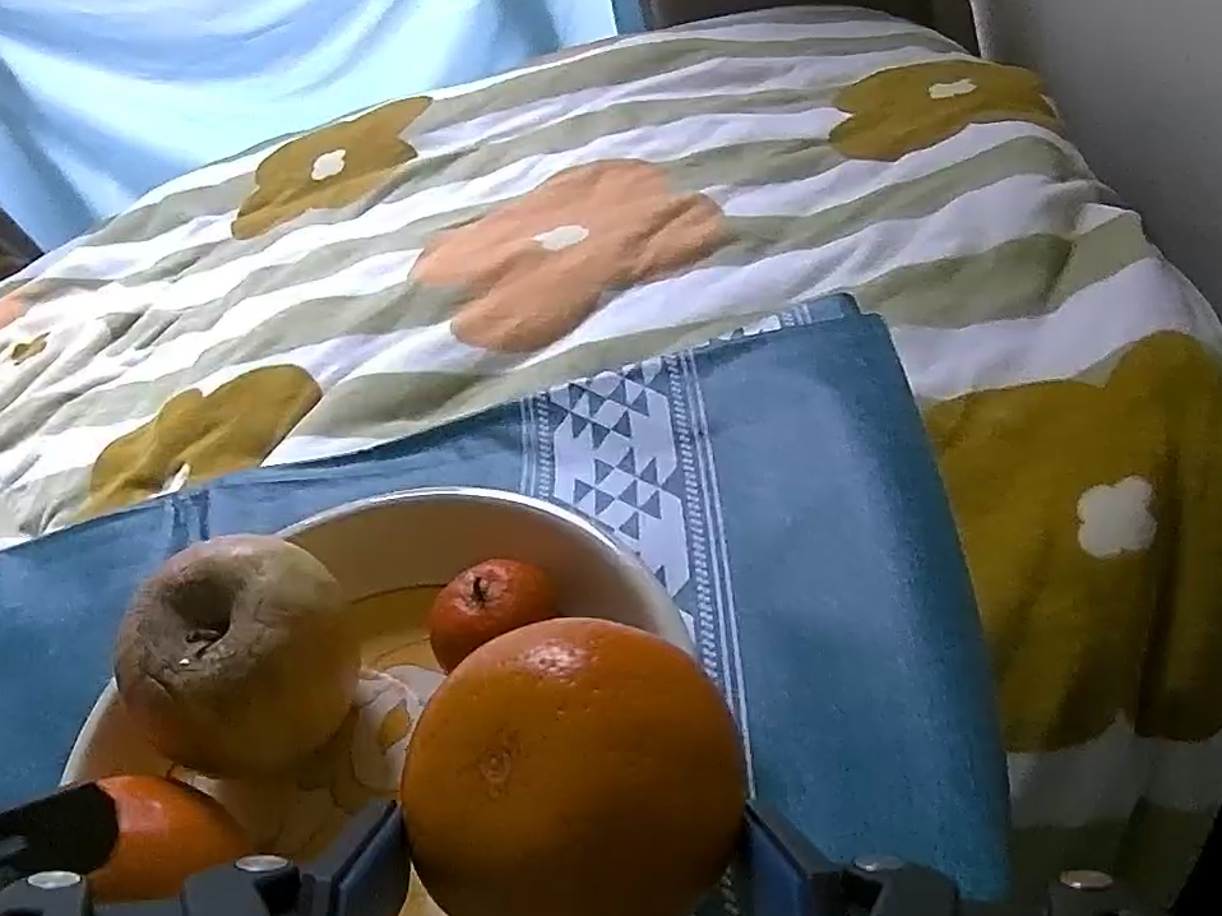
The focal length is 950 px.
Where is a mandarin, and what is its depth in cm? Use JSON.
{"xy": [574, 786], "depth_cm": 12.1}
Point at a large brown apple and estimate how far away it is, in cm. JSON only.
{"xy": [234, 658], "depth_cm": 24.7}
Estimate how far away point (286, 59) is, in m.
1.387
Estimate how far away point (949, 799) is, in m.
0.216
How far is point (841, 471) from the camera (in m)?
0.298
